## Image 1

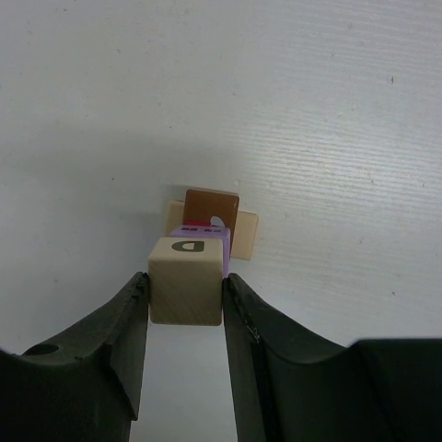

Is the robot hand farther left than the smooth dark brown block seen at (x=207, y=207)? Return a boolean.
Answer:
True
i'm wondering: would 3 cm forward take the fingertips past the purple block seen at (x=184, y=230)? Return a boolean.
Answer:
False
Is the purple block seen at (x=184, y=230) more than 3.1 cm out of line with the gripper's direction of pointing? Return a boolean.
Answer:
False
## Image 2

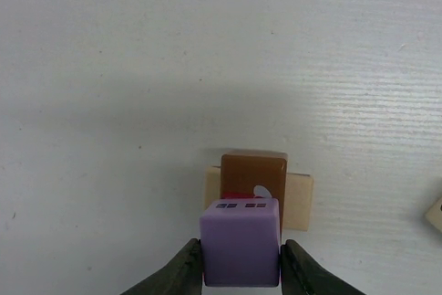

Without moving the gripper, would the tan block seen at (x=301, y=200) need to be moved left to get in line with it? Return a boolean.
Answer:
True
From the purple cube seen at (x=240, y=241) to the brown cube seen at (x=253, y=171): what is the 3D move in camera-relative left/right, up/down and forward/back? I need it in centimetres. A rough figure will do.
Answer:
Right by 1 cm, up by 3 cm and forward by 3 cm.
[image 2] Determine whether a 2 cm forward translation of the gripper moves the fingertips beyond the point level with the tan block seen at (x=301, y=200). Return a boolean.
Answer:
False
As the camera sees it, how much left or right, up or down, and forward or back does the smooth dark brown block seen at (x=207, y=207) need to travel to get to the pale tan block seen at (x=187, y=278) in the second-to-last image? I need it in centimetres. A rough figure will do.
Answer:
Left by 1 cm, down by 3 cm and back by 6 cm.
